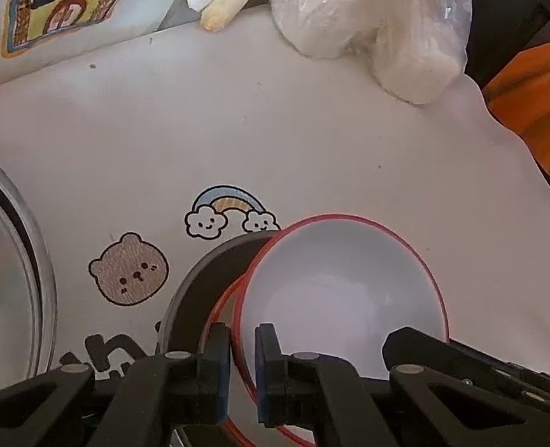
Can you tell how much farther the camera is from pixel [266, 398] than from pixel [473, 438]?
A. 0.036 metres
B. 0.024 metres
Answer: A
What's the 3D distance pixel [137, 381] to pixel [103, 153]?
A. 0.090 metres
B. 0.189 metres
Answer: B
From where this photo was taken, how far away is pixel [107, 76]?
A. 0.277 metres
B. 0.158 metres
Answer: A
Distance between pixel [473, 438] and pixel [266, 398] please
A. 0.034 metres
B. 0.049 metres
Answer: B
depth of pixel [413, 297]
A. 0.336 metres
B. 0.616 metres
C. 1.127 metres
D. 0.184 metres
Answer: D
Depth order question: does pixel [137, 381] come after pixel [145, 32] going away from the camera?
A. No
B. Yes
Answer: A
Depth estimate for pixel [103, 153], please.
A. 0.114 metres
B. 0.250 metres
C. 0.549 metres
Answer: B
